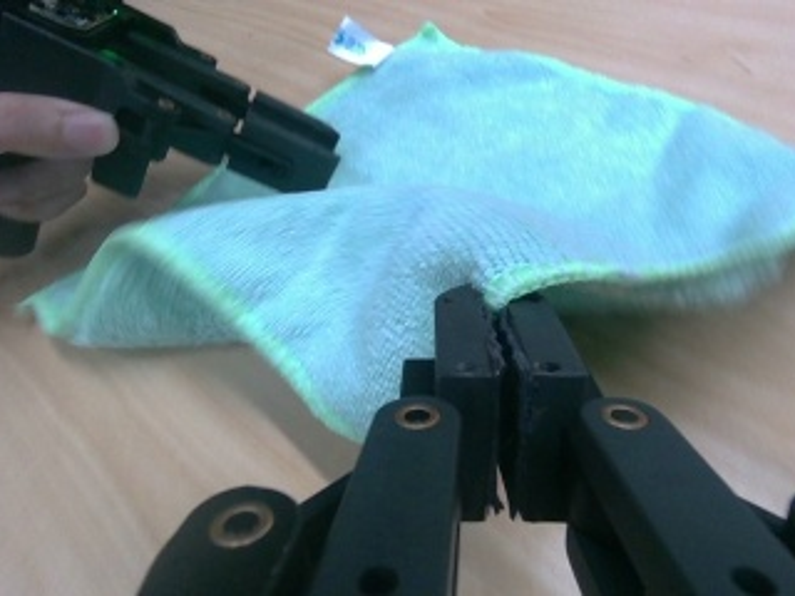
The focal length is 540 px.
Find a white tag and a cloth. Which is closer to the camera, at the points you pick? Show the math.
White tag: pixel (356, 45), depth: about 29.1 cm
Cloth: pixel (540, 177), depth: about 22.1 cm
Depths: 22.1 < 29.1
Answer: cloth
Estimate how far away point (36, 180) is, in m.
0.21
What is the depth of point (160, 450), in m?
0.18
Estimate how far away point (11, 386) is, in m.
0.21
